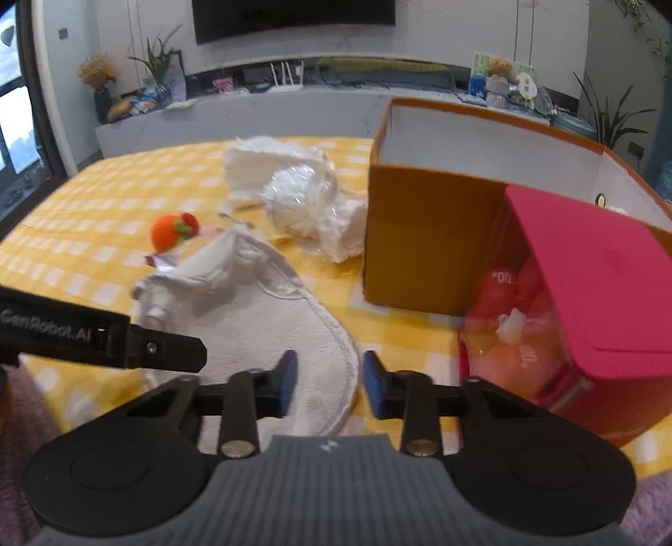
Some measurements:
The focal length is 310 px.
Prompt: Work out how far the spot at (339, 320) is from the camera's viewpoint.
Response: 234 mm

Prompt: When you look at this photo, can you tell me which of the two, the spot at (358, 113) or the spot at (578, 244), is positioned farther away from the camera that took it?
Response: the spot at (358, 113)

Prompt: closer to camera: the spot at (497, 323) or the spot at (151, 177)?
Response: the spot at (497, 323)

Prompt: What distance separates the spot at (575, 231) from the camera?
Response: 121 mm

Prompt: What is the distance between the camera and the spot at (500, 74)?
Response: 1215 mm

